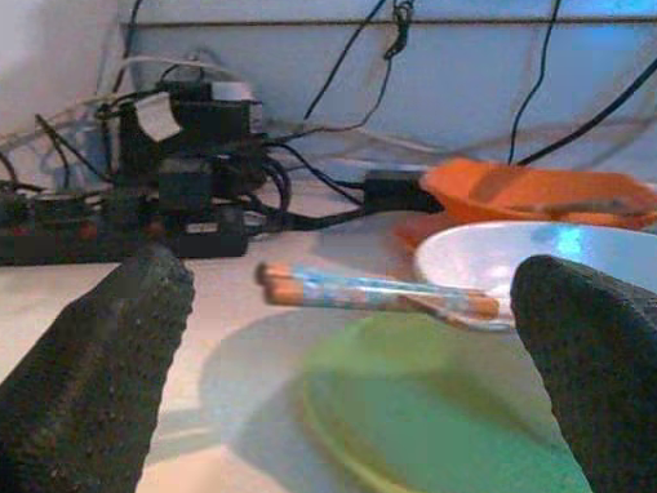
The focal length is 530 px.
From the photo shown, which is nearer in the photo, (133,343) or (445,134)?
(133,343)

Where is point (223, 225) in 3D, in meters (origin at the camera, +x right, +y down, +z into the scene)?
(-0.084, -0.017, 0.418)

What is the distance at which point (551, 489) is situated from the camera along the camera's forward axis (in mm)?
184

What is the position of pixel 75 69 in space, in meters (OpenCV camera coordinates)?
(-0.301, -0.211, 0.602)

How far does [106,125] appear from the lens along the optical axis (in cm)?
59.0

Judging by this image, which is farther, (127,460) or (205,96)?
(205,96)

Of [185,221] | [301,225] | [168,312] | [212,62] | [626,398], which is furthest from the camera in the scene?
[212,62]

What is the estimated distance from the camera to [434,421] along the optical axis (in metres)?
0.212

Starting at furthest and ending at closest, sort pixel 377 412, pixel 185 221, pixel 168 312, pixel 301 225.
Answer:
pixel 301 225 → pixel 185 221 → pixel 377 412 → pixel 168 312

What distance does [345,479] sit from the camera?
19.4cm

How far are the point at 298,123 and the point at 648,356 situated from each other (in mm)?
592

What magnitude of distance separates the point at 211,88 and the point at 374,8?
19.9cm

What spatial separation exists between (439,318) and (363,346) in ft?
0.386

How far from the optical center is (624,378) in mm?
70

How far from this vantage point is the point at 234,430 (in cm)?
22.2

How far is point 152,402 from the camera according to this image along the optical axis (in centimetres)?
8.3

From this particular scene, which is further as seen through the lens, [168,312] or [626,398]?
[168,312]

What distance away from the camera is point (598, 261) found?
0.271 meters

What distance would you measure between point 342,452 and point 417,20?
48.1 centimetres

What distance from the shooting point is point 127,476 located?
0.072 m

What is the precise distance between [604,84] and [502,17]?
11.9 centimetres

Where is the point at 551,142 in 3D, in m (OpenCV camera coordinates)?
(0.229, -0.107, 0.541)

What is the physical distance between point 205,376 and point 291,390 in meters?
0.046
